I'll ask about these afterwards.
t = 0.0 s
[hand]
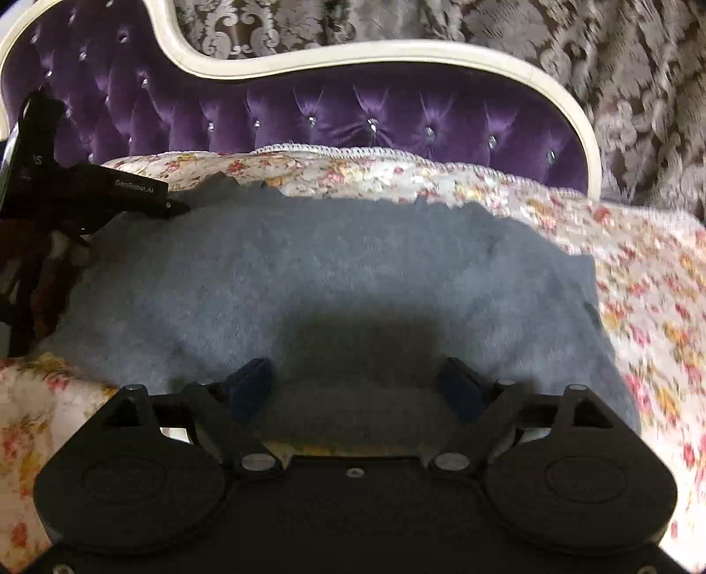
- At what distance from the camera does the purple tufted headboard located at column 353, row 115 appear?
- 423 mm
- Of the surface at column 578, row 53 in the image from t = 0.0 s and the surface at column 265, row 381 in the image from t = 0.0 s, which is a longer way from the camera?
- the surface at column 578, row 53 in the image from t = 0.0 s
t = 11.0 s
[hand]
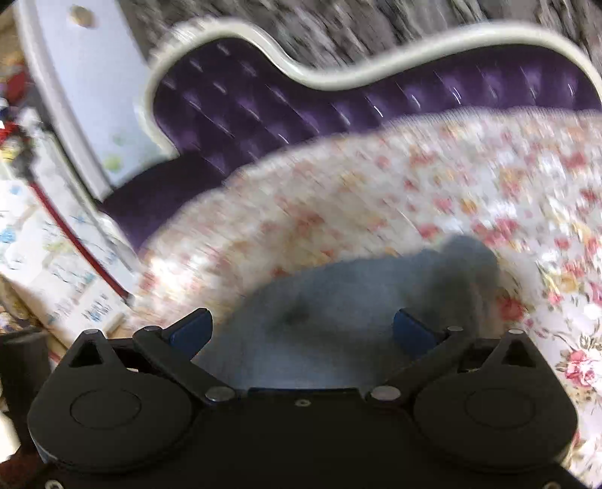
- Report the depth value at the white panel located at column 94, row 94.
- 637 mm
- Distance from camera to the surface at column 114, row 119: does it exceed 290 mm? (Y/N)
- Y
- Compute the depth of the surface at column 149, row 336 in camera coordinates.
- 81 mm
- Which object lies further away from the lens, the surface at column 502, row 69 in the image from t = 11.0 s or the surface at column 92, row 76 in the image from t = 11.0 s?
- the surface at column 92, row 76 in the image from t = 11.0 s
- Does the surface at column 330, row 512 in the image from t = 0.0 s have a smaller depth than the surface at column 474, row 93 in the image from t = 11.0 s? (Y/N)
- Y
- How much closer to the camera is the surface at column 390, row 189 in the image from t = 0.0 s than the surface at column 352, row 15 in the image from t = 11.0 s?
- 152 mm
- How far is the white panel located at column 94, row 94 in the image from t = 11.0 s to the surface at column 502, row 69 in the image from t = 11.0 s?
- 1138 mm
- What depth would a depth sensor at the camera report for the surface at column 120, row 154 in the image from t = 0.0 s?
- 468 mm
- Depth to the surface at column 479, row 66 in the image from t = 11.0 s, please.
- 385 mm
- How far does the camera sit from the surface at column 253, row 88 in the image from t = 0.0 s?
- 434 mm
